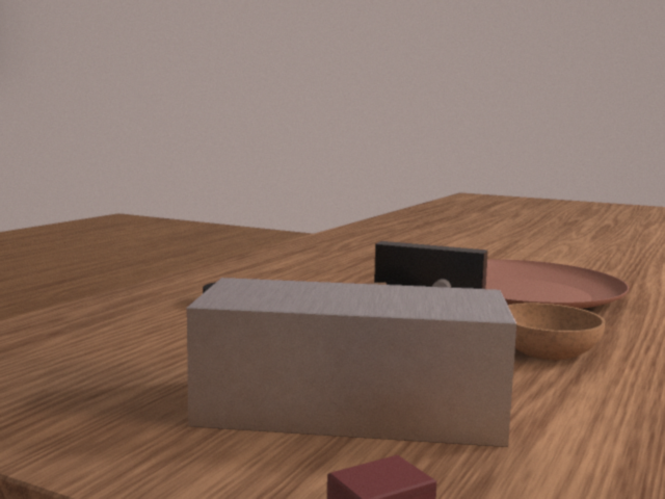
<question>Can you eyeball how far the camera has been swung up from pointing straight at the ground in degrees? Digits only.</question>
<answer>80</answer>
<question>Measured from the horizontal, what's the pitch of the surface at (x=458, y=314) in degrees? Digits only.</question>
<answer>0</answer>
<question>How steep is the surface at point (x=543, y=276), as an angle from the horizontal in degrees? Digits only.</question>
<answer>15</answer>
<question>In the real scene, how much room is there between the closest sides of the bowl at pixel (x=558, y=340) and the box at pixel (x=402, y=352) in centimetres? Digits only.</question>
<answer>9</answer>
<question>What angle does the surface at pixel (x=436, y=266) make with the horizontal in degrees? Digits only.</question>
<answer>90</answer>
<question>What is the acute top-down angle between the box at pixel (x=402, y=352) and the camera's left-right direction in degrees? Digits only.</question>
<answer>6</answer>
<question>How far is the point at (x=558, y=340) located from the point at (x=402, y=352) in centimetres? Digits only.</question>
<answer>23</answer>
